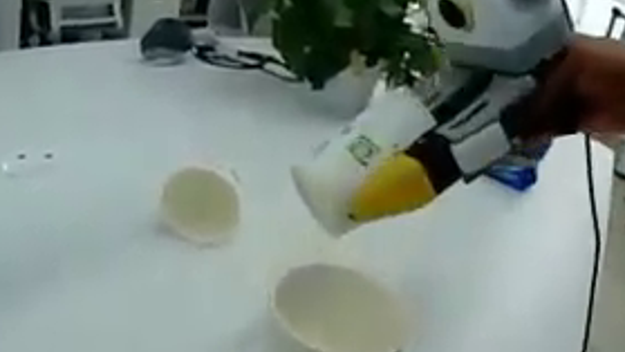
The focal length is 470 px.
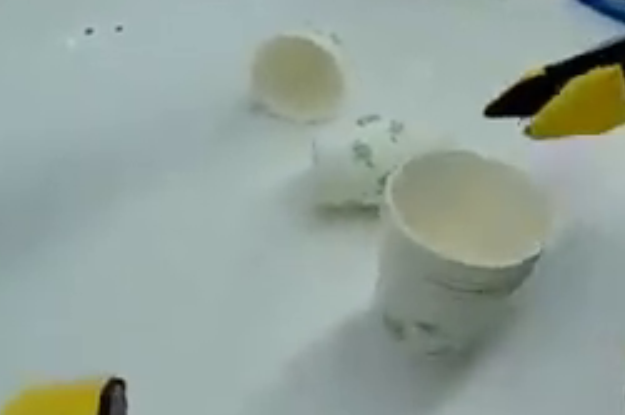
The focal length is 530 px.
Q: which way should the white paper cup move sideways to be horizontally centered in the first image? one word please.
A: Right.
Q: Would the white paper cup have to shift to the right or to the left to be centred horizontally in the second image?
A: Left.
